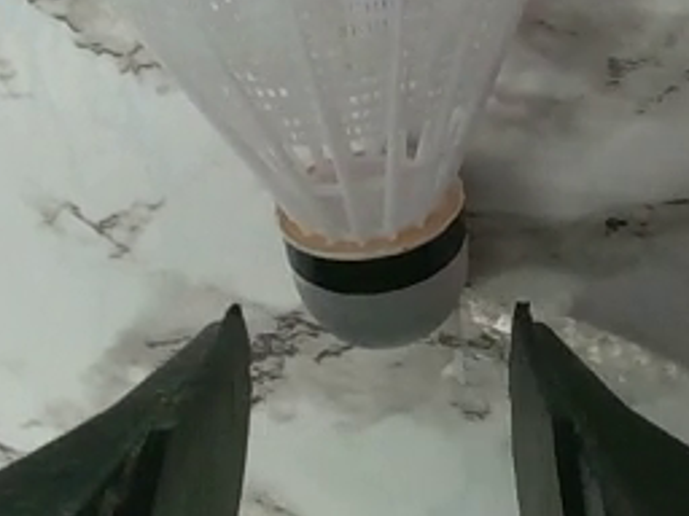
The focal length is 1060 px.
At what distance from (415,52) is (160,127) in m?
0.079

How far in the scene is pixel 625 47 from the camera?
0.139 meters

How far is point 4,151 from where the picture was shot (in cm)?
22.1

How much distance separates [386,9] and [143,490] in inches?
2.46

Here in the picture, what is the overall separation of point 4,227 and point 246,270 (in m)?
0.066

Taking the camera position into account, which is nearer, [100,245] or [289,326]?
[289,326]

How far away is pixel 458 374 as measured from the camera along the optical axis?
0.174 meters

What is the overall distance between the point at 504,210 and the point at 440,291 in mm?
24

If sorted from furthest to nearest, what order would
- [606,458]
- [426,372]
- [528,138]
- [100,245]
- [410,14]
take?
[100,245], [426,372], [528,138], [410,14], [606,458]

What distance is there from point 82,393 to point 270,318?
6.0cm

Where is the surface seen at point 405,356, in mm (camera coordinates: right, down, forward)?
(10, 16, 179)

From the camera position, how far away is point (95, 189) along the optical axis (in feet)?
0.687

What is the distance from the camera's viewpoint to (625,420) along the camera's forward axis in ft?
0.343

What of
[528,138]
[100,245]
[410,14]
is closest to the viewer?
[410,14]

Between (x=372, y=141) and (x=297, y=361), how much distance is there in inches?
2.88

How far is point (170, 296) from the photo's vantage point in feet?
0.677

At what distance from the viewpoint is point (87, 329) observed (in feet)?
0.735

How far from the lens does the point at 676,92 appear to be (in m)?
0.137

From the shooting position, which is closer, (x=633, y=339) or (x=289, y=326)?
(x=633, y=339)

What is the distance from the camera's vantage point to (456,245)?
140mm

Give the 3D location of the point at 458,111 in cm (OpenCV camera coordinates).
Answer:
(1.4, -1.8, 12.9)

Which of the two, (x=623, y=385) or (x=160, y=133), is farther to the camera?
(x=160, y=133)

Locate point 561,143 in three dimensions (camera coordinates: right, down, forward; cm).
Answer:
(3.1, -1.6, 14.9)
